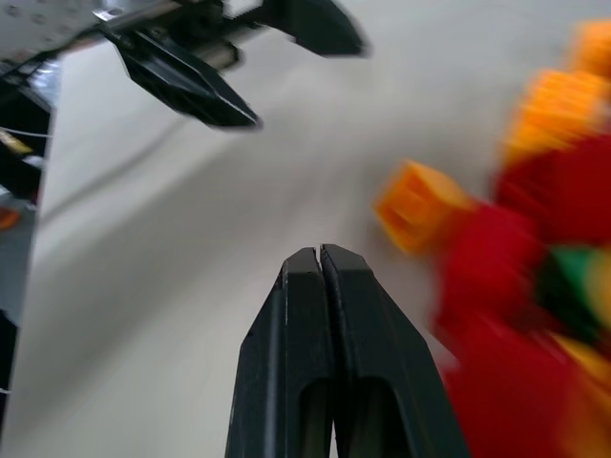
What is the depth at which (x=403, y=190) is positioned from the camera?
17.0cm

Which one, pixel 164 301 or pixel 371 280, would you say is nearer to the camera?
pixel 371 280

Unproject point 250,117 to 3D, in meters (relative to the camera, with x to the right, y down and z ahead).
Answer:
(-0.022, -0.050, 0.168)

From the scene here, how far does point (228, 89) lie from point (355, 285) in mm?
130

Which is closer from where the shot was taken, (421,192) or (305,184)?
(421,192)

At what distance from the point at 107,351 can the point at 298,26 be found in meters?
0.20

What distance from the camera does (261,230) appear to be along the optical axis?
0.21 metres

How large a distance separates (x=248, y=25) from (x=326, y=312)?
190mm

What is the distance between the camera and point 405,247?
0.17 metres

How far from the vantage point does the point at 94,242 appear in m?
0.25

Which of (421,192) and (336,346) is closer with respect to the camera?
(336,346)

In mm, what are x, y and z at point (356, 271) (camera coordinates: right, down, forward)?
(11, 9, 76)

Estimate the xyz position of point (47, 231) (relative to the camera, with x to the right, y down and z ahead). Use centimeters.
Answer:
(-18.6, 0.2, 27.4)

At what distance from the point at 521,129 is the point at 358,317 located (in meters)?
0.16

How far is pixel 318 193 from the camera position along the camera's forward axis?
0.22m

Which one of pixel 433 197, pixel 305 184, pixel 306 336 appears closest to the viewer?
pixel 306 336

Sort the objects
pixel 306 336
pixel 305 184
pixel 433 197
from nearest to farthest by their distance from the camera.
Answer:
pixel 306 336 → pixel 433 197 → pixel 305 184

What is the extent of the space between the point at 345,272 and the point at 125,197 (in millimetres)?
240

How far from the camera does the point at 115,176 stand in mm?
292

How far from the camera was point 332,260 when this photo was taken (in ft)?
0.27

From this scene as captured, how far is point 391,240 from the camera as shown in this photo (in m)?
0.18

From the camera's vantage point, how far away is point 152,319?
0.20 m
